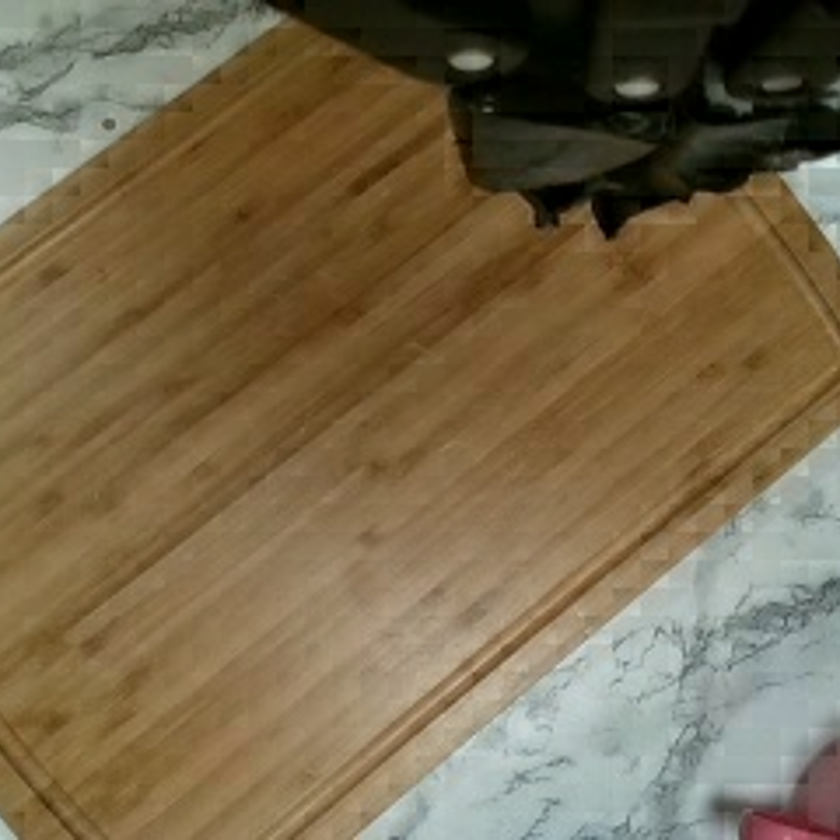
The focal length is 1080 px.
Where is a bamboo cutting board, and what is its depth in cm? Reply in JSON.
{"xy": [334, 456], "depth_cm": 45.2}
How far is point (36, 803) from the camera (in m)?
0.432
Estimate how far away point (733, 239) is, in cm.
47.1
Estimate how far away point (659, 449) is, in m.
0.456
